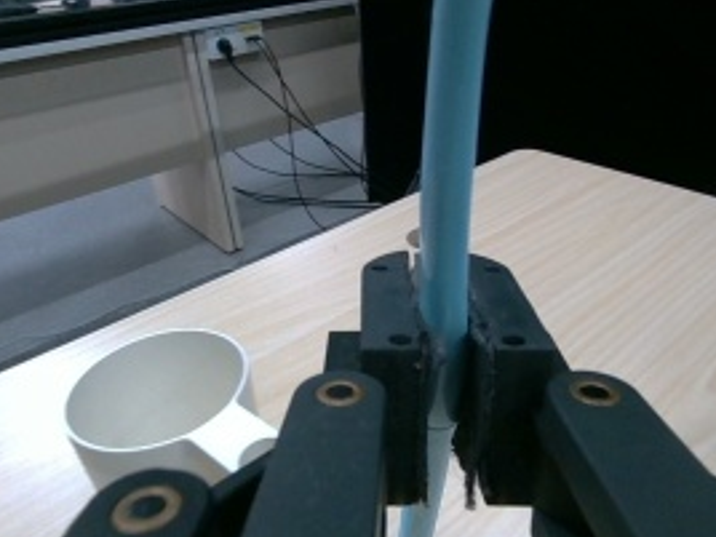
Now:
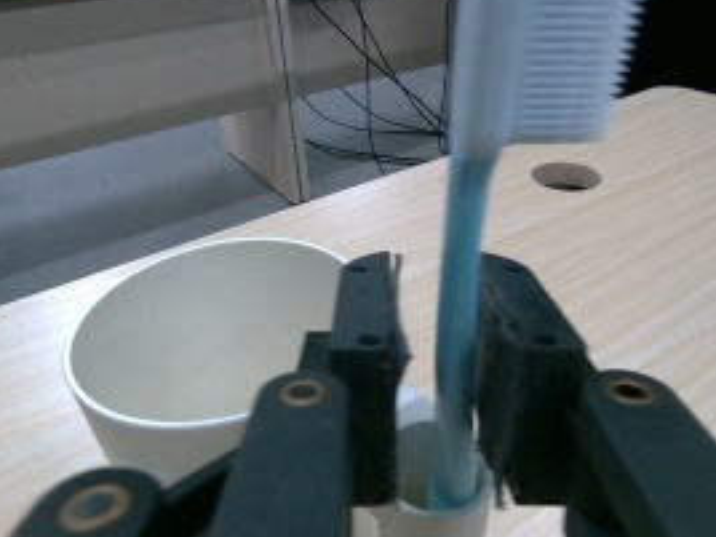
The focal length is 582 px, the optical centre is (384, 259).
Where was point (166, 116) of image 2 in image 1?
[97, 178]
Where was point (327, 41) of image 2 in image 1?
[249, 99]
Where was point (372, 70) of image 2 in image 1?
[293, 123]
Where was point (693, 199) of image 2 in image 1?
[525, 250]
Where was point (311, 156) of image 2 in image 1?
[242, 205]
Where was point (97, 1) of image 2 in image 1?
[23, 76]
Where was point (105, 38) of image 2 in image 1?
[32, 110]
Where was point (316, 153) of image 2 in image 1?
[247, 201]
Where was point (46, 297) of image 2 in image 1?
[15, 373]
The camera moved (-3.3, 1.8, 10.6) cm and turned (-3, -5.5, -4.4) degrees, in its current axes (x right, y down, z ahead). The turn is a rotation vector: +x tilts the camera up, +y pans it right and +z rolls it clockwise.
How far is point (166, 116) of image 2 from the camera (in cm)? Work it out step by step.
Match in image 1: (97, 178)
Lens distortion: small
With the camera's turn undone = (97, 178) rotated by (3, 5.5, 4.4) degrees = (169, 132)
Parallax in y = 132 − 116 = 16 px
Pixels from centre = 132 − 259 = -127 px
Depth = (focal length × move down − pixels from centre × move ahead) ÷ parallax = (582 × 1.8 − (-127) × 10.6) ÷ 16 = (1047.6 − (-1346.2)) ÷ 16 = 2393.8 ÷ 16 = 149.6 cm
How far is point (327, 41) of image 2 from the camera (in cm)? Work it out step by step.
Match in image 1: (249, 99)
Lens distortion: small
With the camera's turn undone = (249, 99) rotated by (3, 5.5, 4.4) degrees = (319, 61)
Parallax in y = 61 − 41 = 20 px
Pixels from centre = 61 − 259 = -198 px
Depth = (focal length × move down − pixels from centre × move ahead) ÷ parallax = (582 × 1.8 − (-198) × 10.6) ÷ 20 = (1047.6 − (-2098.8)) ÷ 20 = 3146.4 ÷ 20 = 157.3 cm
